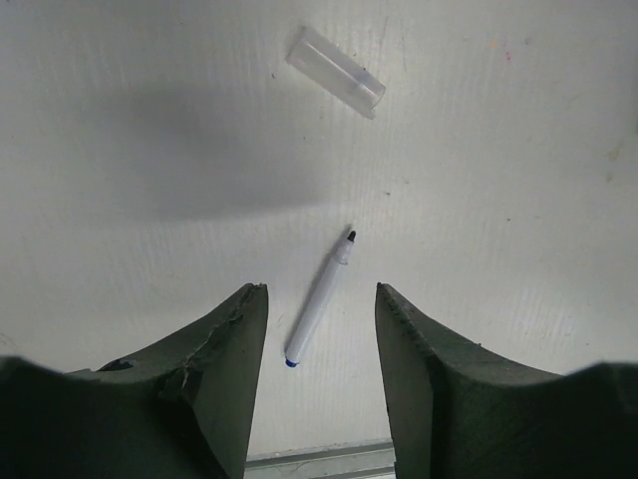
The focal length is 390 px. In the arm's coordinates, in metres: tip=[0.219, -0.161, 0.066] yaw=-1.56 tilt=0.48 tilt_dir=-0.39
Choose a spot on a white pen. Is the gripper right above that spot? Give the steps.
White pen: pixel (329, 281)
Spot straight below the gripper: (300, 237)
Gap right in the picture ≈ 0.015 m
Gap up in the picture ≈ -0.027 m
Picture right, in the arm's axes = (cos(yaw), sin(yaw)) = (cos(-1.56), sin(-1.56)) = (0.011, -1.000)
Picture up, in the arm's axes = (-sin(yaw), cos(yaw)) = (1.000, 0.011)
Move = gap right · picture right + gap up · picture up = 0.015 · (0.011, -1.000) + (-0.027) · (1.000, 0.011) = (-0.027, -0.015) m
New position = tip + move = (0.219, -0.161) + (-0.027, -0.015) = (0.192, -0.176) m
Distance to move = √((-0.027)² + (-0.015)²) = 0.031 m
Lined up (within 0.02 m)? 0.031 ≥ 0.02, so no
